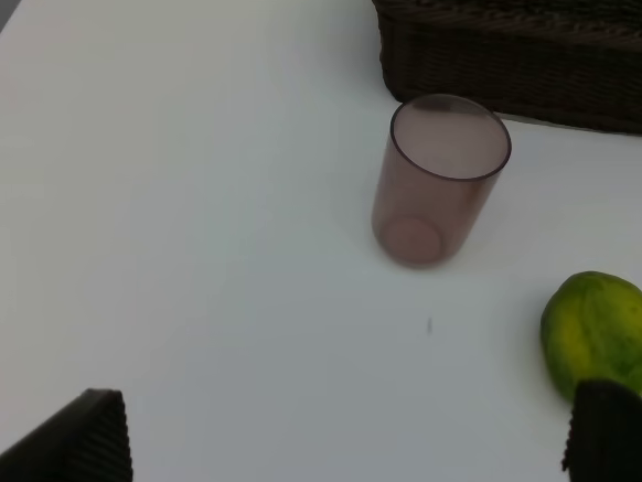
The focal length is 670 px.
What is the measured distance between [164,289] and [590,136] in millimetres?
346

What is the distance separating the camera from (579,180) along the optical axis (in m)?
0.496

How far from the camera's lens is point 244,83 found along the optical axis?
0.522 m

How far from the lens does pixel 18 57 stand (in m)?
0.513

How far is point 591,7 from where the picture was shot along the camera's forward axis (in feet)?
1.914

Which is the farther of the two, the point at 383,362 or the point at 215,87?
the point at 215,87

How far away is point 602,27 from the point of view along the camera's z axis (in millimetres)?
445

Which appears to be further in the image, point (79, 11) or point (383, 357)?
point (79, 11)

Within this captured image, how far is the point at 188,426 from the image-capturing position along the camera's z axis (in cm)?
36.0

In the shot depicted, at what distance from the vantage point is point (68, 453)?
0.096 m

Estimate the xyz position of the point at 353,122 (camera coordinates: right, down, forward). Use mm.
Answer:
(25, -90, 509)

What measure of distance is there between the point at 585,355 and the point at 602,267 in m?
0.113

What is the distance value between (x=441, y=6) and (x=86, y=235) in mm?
274

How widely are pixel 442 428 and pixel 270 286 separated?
0.133 meters

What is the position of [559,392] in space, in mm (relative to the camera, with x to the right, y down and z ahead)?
(139, 88, 389)

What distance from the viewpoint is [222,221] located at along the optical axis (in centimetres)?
44.3

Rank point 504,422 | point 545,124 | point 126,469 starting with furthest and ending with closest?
1. point 545,124
2. point 504,422
3. point 126,469

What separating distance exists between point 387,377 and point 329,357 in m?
0.036

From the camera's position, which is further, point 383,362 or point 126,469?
point 383,362

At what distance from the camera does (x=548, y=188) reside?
48.9 centimetres

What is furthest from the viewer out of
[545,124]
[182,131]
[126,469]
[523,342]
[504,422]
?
[545,124]

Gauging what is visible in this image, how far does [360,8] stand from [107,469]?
0.543 m

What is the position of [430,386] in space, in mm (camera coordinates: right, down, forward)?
(63, 84, 386)
